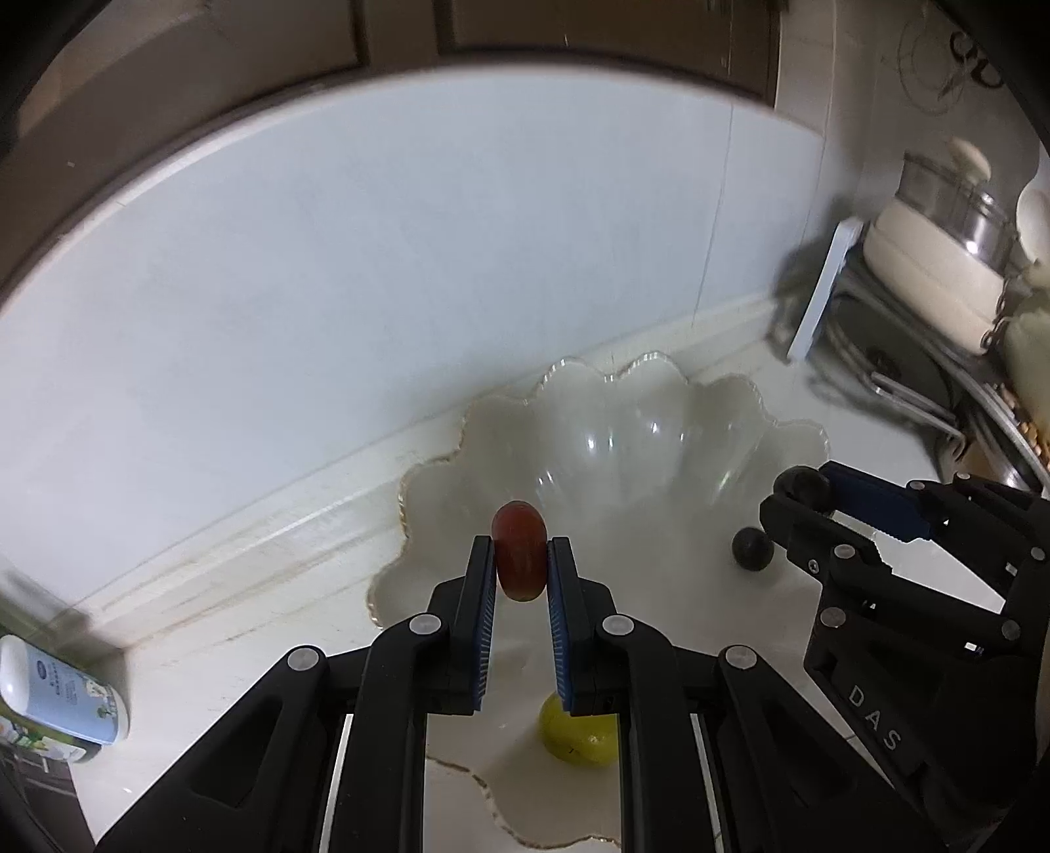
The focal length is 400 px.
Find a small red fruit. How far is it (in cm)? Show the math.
Pixel: (519, 560)
Endpoints: (514, 500), (528, 601)
Size in the image = sqrt((528 - 514)^2 + (601 - 500)^2) = 102 px
Actual size: about 3.3 cm
Depth = focal length * actual size / size in the image = 400 * 3.3 / 102 = 12.9 cm
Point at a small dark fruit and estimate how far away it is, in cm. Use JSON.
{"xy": [752, 548], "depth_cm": 21.0}
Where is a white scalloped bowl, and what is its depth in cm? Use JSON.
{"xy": [617, 420], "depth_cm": 26.0}
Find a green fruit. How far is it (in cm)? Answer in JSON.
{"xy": [578, 733], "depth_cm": 14.0}
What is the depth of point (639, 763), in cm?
4.5
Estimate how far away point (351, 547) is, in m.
0.255
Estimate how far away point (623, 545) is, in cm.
24.4
